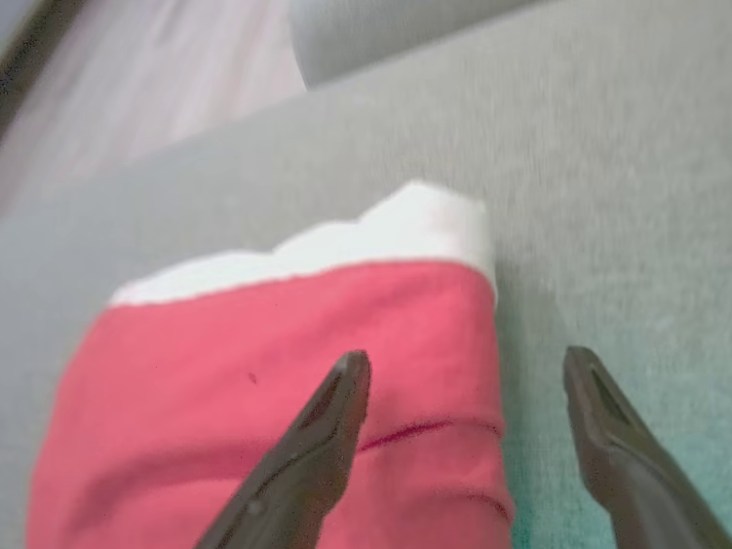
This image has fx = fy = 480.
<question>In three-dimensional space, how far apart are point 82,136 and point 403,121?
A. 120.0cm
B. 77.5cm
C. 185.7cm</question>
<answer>C</answer>
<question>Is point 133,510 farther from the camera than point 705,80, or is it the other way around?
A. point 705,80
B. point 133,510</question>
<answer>A</answer>
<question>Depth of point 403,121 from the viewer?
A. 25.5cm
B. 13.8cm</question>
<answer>A</answer>
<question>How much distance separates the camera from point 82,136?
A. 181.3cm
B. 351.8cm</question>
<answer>A</answer>
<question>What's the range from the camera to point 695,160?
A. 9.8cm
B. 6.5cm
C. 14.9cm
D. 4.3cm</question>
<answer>C</answer>
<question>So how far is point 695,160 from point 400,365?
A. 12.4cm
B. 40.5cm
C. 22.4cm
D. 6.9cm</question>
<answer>A</answer>
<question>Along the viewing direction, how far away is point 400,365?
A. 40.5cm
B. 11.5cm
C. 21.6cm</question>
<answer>B</answer>
